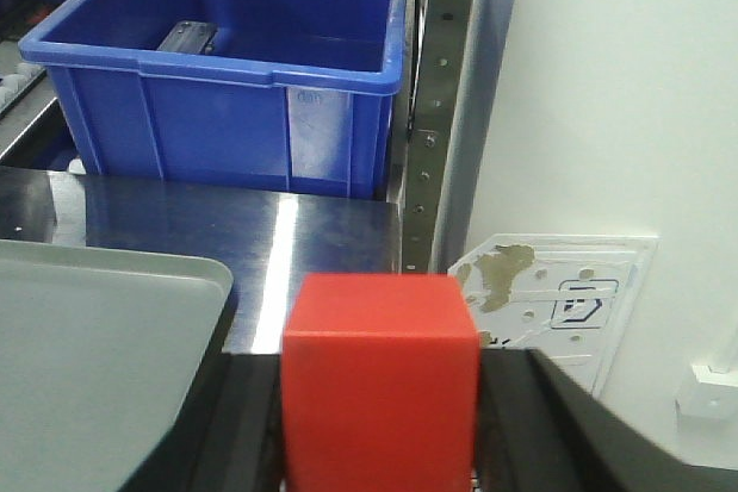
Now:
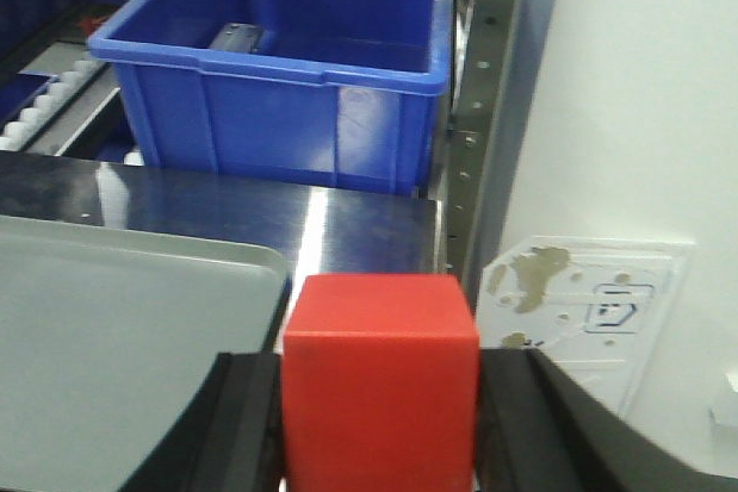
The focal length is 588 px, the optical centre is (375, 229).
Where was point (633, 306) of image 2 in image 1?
[598, 301]
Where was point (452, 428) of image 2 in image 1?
moved
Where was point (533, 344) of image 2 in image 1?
[500, 343]
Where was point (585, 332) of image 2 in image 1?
[551, 329]
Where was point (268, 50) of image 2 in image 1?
[221, 49]
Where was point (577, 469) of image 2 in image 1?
on the gripper
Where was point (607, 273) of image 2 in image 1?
[571, 269]
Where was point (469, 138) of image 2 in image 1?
[429, 137]
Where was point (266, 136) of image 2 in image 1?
[215, 140]
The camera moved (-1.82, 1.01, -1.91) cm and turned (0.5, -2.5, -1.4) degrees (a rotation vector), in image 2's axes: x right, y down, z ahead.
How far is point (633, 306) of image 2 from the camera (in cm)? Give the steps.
In image 1: (598, 301)
Lens distortion: small
With the camera's turn undone = (598, 301) rotated by (-0.5, 2.5, 1.4) degrees = (626, 313)
Shift in x = 626 - 633 = -7 px, too small to triangulate
Depth: about 93.7 cm
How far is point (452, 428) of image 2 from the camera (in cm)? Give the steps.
In image 1: it moved, so can't triangulate
Depth: about 10.2 cm
